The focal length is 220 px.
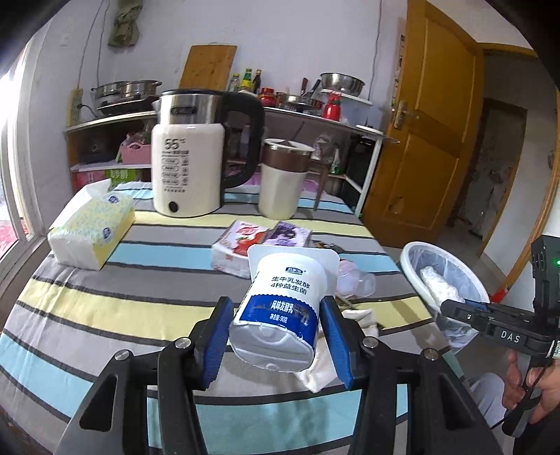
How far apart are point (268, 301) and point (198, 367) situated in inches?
1.92

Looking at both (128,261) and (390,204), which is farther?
(390,204)

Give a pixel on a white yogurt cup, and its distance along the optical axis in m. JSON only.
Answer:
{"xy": [280, 308], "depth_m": 0.101}

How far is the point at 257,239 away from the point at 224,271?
0.186ft

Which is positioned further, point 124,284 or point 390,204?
point 390,204

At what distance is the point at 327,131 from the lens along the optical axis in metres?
1.069

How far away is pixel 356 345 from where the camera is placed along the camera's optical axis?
75 millimetres

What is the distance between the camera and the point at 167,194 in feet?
1.063

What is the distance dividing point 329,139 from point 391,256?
0.885m

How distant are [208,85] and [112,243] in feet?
4.052

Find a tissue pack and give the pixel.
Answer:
(91,228)

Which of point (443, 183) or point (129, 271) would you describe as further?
point (443, 183)

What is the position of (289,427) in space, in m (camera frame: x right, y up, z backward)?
(0.009, -0.141, -0.121)

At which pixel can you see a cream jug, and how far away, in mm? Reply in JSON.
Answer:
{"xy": [284, 182], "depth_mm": 351}

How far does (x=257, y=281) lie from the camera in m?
0.126

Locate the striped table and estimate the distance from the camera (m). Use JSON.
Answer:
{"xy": [105, 308], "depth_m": 0.171}

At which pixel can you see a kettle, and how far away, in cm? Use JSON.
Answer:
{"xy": [189, 165], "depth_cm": 30.4}

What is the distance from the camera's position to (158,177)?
0.313 m

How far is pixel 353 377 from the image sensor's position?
63 mm

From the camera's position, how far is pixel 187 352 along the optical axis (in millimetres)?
70

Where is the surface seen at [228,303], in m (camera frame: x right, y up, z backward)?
(-0.026, -0.031, -0.110)

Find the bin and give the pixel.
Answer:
(411,250)

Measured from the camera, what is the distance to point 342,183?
4.535 ft
